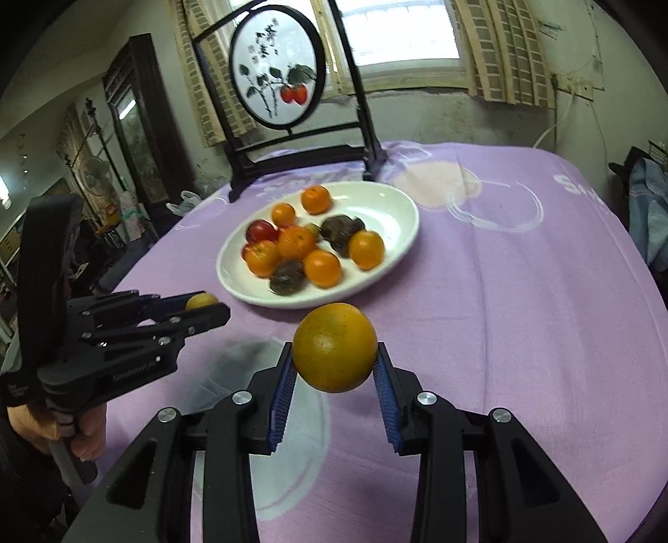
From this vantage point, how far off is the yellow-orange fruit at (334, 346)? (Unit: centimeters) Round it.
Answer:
Close to 10 cm.
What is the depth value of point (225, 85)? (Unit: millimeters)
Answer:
It's about 873 mm away.
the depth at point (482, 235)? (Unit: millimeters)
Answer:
It's roughly 262 mm from the lens.
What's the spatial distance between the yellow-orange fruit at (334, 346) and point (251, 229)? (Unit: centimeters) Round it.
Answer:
Approximately 27 cm.
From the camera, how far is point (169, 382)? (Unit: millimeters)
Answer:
It's about 225 mm away.
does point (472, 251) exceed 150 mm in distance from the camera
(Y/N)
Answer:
Y
